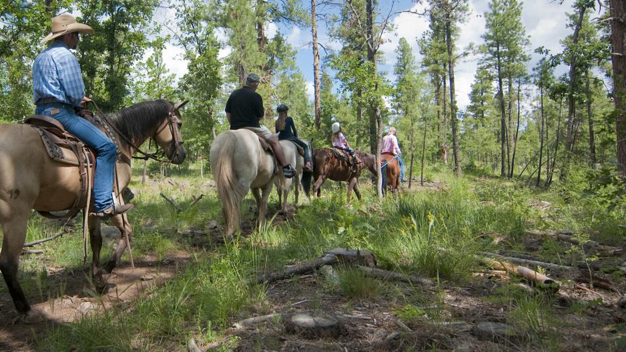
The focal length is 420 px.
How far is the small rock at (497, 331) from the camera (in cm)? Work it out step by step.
Edges: (471, 330), (516, 330)
True size ≈ 30.9 cm
Apparent size = 516 - 471 = 45 px
Distance from the camera = focal length × true size / apparent size = 420 × 30.9 / 45 = 288.4 cm
